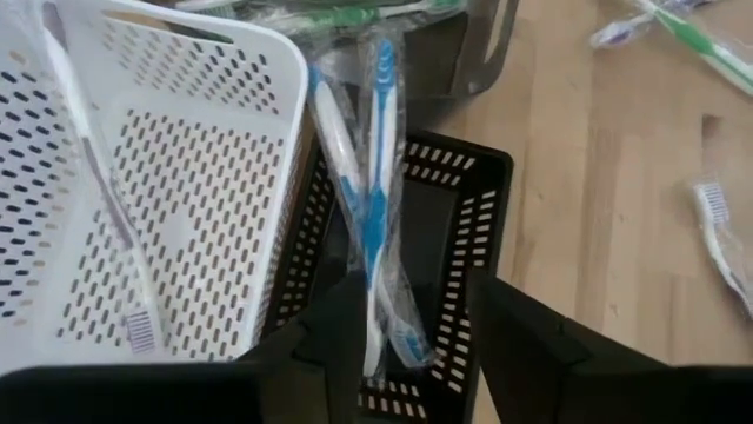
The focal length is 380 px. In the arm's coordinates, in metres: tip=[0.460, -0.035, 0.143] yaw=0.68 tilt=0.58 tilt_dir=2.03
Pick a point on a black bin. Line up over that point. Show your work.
Black bin: at (459, 172)
Where the gripper would land: (365, 292)
Gap right in the picture ~ 0.056 m
Gap up in the picture ~ 0.073 m
Picture right, in the arm's axes = (cos(yaw), sin(yaw)) = (cos(0.68), sin(0.68)) = (0.778, 0.629)
Picture up, in the arm's axes = (-sin(yaw), cos(yaw)) = (-0.629, 0.778)
Move = gap right * picture right + gap up * picture up = 0.056 * (0.778, 0.629) + 0.073 * (-0.629, 0.778) = (-0.002, 0.092) m
New position = tip + move = (0.460, -0.035) + (-0.002, 0.092) = (0.458, 0.057) m
Distance to move = sqrt((-0.002)**2 + 0.092**2) = 0.092 m
Already lined up (within 0.02 m)? 0.092 >= 0.02, so no
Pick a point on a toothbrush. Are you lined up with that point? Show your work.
Toothbrush: at (720, 58)
Where the gripper would land: (365, 292)
Gap right in the picture ~ 0.285 m
Gap up in the picture ~ 0.186 m
Picture right, in the arm's axes = (cos(yaw), sin(yaw)) = (cos(0.68), sin(0.68)) = (0.778, 0.629)
Picture up, in the arm's axes = (-sin(yaw), cos(yaw)) = (-0.629, 0.778)
Move = gap right * picture right + gap up * picture up = 0.285 * (0.778, 0.629) + 0.186 * (-0.629, 0.778) = (0.105, 0.324) m
New position = tip + move = (0.460, -0.035) + (0.105, 0.324) = (0.565, 0.289) m
Distance to move = sqrt(0.105**2 + 0.324**2) = 0.341 m
Lined up (within 0.02 m)? 0.341 >= 0.02, so no
